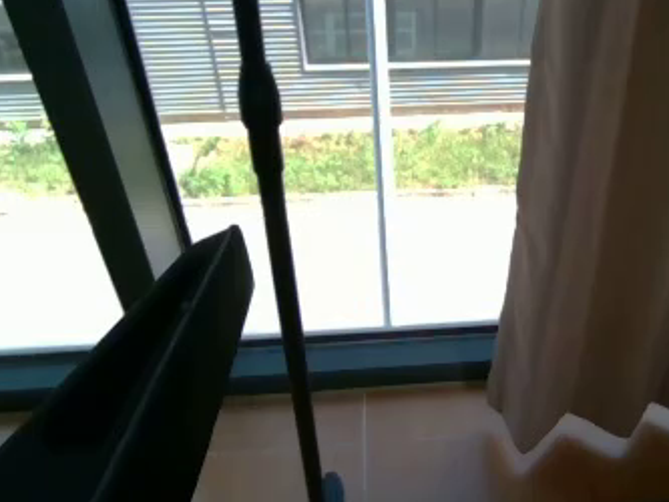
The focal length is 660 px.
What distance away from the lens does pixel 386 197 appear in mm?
1231

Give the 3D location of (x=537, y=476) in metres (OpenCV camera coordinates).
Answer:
(0.384, 0.430, 1.180)

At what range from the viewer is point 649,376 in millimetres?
1077

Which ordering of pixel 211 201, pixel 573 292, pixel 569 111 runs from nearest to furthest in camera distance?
pixel 569 111 → pixel 573 292 → pixel 211 201

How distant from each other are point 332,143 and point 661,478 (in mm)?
879

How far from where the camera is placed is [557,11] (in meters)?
0.784

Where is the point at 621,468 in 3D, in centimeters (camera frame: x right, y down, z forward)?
(55.0, 42.0, 116.8)

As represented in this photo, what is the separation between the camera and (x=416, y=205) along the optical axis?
123.4cm

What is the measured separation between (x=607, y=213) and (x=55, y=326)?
1099mm

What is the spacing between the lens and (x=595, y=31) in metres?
0.790

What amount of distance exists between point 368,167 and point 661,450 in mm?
796

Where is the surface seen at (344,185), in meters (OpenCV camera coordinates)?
(0.023, -0.120, 1.225)

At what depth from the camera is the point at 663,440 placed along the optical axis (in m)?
1.205

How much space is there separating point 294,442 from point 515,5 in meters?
0.908

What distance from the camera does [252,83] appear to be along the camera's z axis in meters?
0.550

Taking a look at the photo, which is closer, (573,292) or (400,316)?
(573,292)

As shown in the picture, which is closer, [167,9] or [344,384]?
[167,9]

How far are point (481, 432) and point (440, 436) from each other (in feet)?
0.269

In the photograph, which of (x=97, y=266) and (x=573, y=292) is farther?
(x=97, y=266)

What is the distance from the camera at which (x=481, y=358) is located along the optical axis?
1329mm

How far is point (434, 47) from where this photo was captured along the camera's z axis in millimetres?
1066

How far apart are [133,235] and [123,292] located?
0.391 feet

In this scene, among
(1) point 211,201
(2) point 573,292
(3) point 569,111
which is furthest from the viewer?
(1) point 211,201
